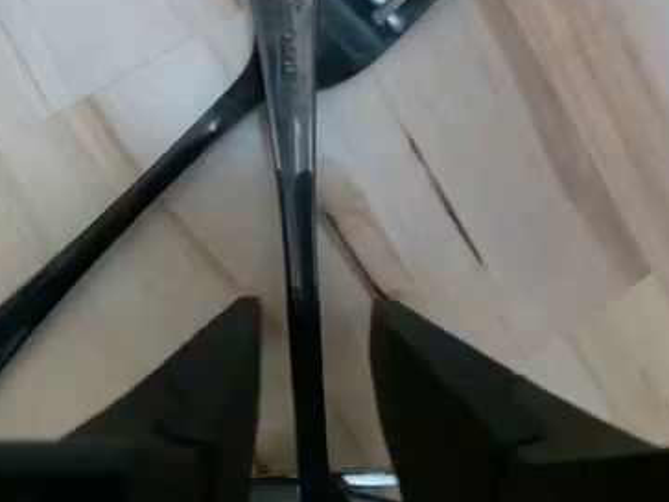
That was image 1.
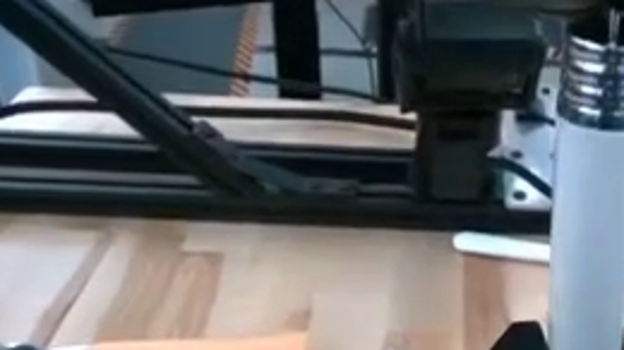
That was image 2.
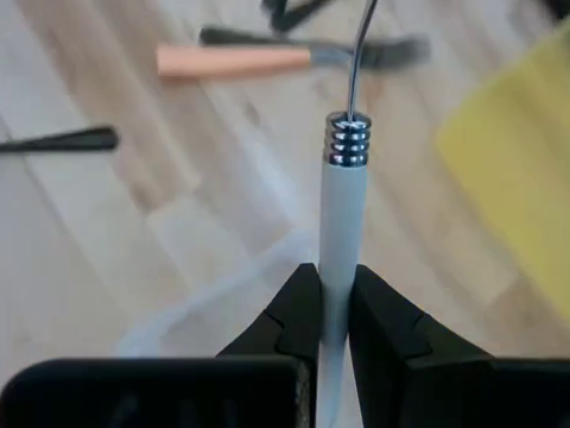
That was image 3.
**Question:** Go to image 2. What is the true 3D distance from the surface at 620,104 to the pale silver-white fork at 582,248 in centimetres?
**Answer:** Approx. 1.7 cm

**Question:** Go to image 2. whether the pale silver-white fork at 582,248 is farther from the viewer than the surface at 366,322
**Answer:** No

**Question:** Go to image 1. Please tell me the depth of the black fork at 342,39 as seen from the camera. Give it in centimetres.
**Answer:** Approx. 9.8 cm

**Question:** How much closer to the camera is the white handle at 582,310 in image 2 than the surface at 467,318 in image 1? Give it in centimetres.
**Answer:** 3.4 cm

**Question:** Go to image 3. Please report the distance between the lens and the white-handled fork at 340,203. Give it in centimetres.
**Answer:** Approx. 8.5 cm

